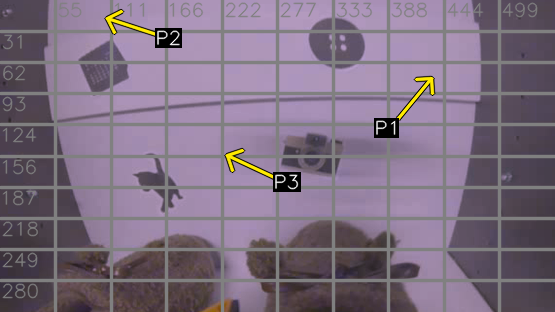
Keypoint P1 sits 211 millimeters from the camera.
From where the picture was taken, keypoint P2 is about 200 millimeters away.
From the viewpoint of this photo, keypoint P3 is 230 millimeters away.
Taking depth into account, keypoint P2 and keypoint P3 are 158 millimeters apart.
